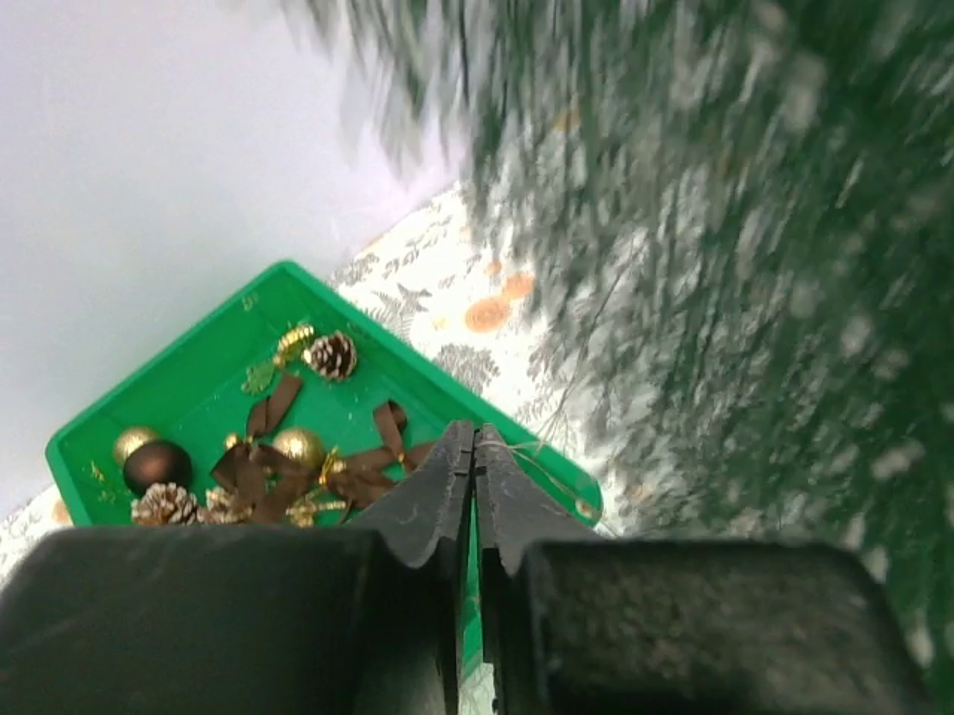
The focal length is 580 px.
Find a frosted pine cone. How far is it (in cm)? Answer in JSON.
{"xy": [330, 356], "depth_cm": 47.1}
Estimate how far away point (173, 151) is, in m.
0.443
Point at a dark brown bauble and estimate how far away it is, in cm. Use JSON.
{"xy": [160, 462], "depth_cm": 43.7}
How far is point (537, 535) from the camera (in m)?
0.079
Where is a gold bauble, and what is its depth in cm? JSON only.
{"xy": [134, 438], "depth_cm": 46.6}
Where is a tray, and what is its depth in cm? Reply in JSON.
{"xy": [187, 395], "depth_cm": 50.8}
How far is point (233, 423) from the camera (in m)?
0.493
